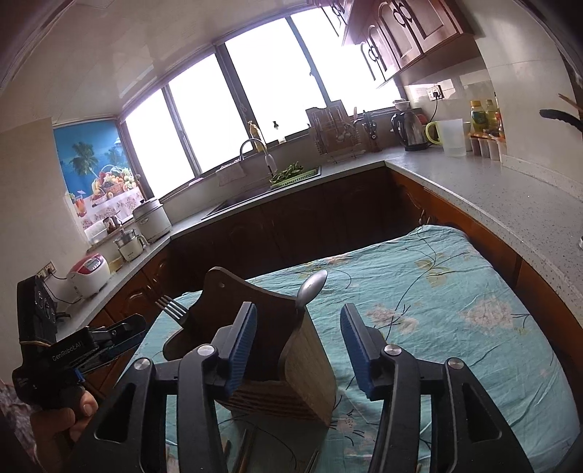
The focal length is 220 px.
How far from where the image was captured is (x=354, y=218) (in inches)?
43.62

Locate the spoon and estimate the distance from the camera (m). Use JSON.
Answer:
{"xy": [312, 287], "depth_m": 0.159}

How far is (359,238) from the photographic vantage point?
1.152 meters

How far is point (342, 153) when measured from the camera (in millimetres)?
1316

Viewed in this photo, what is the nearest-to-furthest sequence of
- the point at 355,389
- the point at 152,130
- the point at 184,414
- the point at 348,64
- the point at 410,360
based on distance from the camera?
the point at 184,414, the point at 410,360, the point at 355,389, the point at 348,64, the point at 152,130

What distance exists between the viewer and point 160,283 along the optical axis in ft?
3.719

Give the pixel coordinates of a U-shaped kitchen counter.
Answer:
(492, 197)

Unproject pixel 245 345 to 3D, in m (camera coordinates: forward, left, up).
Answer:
(0.090, 0.022, -0.042)

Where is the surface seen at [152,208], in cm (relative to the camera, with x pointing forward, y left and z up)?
(133.5, 101.6, 28.9)

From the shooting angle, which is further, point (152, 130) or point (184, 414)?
point (152, 130)

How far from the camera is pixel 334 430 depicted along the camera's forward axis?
0.171m

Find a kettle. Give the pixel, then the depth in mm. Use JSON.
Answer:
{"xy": [408, 131], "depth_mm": 944}

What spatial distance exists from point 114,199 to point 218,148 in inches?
41.36

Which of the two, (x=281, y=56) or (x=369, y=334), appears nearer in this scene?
(x=369, y=334)

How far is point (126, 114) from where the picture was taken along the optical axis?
1460 millimetres

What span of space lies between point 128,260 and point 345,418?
1507 mm

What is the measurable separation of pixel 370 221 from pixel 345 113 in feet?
2.431

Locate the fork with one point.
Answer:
(173, 307)

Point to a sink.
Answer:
(262, 189)

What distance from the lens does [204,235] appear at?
4.154 ft

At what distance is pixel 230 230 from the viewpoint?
4.023ft

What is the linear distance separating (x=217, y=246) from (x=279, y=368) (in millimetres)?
1250
